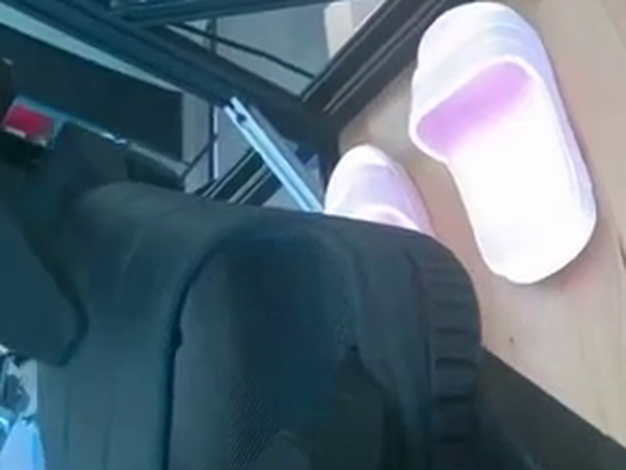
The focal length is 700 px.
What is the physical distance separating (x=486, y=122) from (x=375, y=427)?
1.452ft

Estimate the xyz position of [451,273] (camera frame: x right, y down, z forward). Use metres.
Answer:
(0.020, 0.006, 0.100)

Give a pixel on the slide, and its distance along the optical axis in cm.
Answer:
(523, 174), 46.6 cm

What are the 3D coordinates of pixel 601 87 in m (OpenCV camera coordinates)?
(0.188, -0.096, 0.447)

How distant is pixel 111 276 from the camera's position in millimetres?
155

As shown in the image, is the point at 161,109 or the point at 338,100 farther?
the point at 161,109

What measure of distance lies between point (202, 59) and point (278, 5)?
0.08 m

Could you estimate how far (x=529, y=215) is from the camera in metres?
0.46

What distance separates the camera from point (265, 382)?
12.4cm

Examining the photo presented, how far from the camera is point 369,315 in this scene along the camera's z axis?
9.7 cm

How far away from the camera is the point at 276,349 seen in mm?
123

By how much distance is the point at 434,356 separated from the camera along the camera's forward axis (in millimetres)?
91

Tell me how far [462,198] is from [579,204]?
123 millimetres

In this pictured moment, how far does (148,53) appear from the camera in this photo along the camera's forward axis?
1.953 feet

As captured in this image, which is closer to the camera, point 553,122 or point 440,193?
point 553,122

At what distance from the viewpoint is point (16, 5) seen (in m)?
0.56

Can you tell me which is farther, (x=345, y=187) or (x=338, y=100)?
(x=338, y=100)
